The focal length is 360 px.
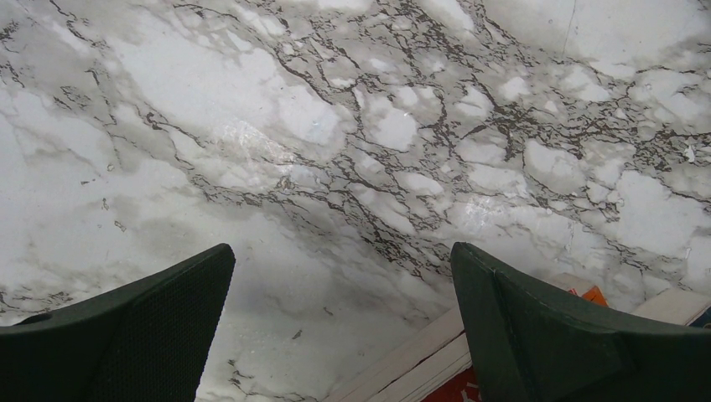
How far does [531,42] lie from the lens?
0.193 meters

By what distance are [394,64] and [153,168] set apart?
0.130 m

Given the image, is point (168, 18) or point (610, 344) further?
point (168, 18)

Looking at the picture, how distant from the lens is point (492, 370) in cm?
10.8

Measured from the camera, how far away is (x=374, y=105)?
7.32 inches

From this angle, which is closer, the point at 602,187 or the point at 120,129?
the point at 120,129

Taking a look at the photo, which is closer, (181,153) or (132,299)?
(132,299)

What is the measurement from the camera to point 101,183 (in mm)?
173

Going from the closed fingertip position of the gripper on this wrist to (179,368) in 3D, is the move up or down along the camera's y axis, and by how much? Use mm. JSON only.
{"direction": "down", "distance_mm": 29}

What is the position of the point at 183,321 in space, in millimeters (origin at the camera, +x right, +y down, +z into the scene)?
(-52, 34, 106)

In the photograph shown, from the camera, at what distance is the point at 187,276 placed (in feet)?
0.358

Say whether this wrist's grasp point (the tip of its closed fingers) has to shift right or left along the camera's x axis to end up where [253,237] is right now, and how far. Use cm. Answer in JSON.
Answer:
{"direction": "left", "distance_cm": 4.5}

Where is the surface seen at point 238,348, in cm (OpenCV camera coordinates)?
(-6.1, 7.3, 18.4)

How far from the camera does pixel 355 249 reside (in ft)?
0.616

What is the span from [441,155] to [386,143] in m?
0.030

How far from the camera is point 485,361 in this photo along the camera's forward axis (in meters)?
0.114

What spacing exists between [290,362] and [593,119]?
0.209 metres

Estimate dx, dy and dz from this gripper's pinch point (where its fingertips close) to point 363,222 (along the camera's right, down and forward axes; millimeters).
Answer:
(10, -10, 39)

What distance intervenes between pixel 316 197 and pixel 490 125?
3.91 inches

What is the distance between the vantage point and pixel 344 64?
0.183 metres

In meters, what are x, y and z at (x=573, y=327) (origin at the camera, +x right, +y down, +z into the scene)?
(0.041, 0.023, 0.068)

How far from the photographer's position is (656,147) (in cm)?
20.4

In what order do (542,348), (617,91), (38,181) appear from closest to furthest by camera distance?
1. (542,348)
2. (38,181)
3. (617,91)

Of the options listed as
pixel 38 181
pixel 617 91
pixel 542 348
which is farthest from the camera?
pixel 617 91

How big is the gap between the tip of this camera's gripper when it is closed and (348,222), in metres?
0.039

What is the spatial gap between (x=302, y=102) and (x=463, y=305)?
12.1 cm

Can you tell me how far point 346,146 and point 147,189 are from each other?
0.100 m
